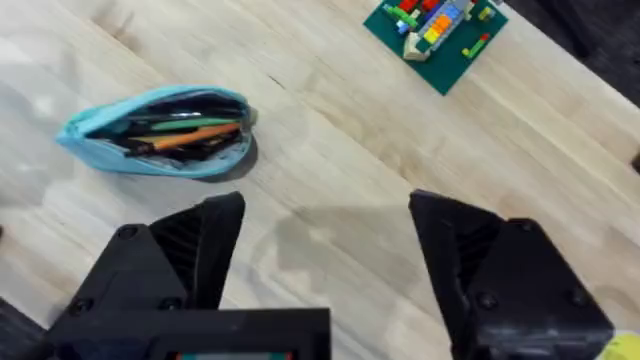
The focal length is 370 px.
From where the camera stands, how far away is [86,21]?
1.658 feet

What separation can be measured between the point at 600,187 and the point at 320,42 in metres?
0.474

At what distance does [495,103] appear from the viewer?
0.548 meters

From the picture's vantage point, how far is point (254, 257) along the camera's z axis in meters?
0.505

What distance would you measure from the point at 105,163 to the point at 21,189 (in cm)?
13.3

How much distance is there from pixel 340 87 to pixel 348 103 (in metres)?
0.026

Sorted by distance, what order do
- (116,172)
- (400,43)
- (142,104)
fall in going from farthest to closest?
(400,43) → (116,172) → (142,104)

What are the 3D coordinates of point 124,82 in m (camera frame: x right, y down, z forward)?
(-0.276, -0.127, 0.505)

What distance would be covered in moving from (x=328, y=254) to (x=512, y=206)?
280 millimetres

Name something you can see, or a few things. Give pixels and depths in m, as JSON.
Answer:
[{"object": "bag", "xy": [161, 131], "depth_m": 0.470}]

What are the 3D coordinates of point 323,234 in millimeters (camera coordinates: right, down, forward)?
(-1, 84, 515)

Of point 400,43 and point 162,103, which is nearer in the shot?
point 162,103

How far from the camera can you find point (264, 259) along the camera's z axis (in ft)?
1.660

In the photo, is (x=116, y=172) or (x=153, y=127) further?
(x=116, y=172)

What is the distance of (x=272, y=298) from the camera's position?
1.652ft

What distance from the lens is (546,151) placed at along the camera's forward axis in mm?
550

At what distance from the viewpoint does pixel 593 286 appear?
54.2cm

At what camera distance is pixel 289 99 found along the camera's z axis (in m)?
0.523
